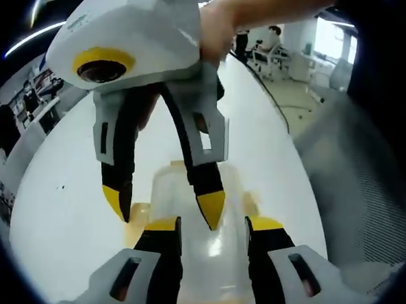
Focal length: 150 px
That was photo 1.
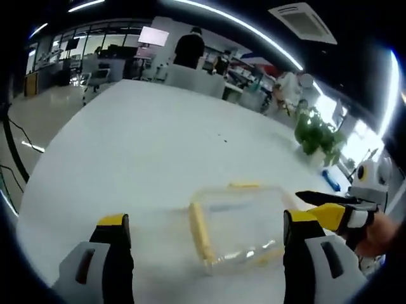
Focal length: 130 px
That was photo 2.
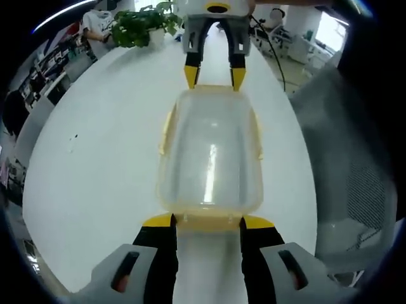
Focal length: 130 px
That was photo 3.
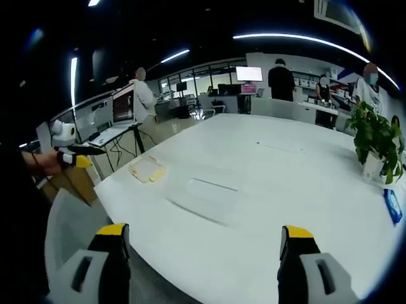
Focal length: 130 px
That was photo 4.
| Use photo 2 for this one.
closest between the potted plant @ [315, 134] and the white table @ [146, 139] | the white table |
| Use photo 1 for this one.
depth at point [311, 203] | 19 centimeters |
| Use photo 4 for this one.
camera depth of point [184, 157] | 54 centimeters |
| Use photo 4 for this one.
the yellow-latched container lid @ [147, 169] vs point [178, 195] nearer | point [178, 195] |
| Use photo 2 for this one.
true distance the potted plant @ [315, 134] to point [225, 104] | 61 centimeters |
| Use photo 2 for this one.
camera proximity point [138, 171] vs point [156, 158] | point [138, 171] |
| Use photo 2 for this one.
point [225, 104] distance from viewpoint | 89 centimeters |
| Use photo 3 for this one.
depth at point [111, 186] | 19 centimeters |
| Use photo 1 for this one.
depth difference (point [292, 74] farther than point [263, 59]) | 53 centimeters |
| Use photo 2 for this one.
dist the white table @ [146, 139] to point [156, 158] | 7 centimeters |
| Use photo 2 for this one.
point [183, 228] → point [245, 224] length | 11 centimeters |
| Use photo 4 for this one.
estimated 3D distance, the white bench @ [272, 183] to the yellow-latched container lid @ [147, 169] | 45 centimeters |
